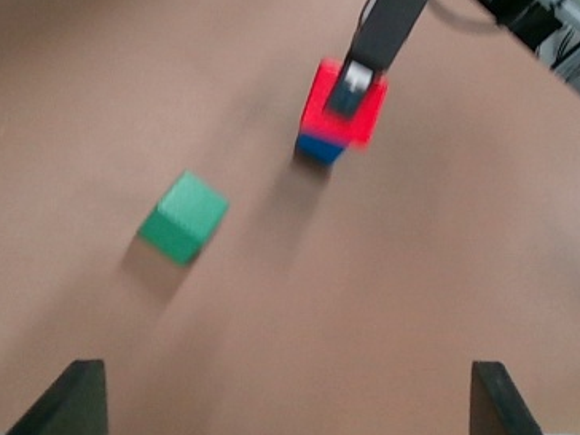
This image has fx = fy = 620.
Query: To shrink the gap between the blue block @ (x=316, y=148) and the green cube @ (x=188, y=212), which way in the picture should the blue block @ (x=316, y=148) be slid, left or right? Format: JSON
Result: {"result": "left"}
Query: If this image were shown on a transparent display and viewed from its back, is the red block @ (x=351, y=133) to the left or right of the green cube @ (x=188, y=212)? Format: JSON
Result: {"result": "left"}
